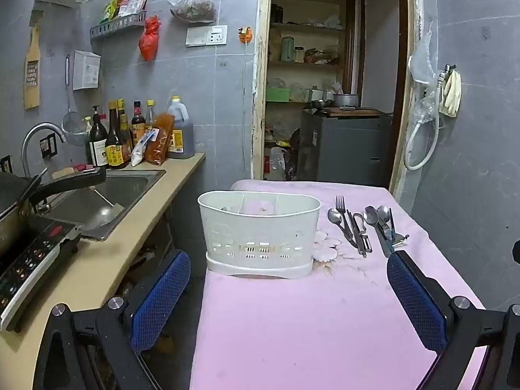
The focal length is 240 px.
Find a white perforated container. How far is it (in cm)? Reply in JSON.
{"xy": [254, 233], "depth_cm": 33.2}
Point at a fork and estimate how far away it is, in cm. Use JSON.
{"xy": [341, 207], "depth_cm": 60.8}
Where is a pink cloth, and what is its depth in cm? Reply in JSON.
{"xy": [327, 343], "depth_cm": 26.1}
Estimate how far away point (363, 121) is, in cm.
135.8
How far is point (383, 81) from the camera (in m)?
1.505
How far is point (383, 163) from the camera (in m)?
1.490
